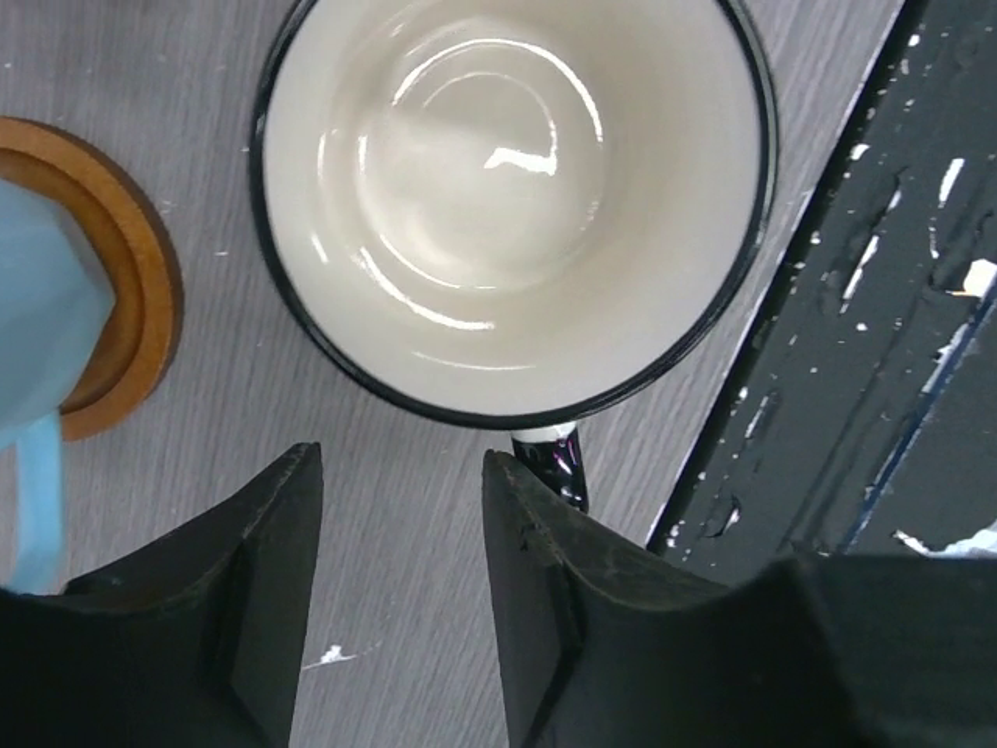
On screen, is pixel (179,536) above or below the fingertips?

Below

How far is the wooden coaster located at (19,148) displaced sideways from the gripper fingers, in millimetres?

Left 118 mm

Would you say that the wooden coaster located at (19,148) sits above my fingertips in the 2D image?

Yes

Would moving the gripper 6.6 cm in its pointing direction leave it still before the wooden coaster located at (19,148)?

Yes

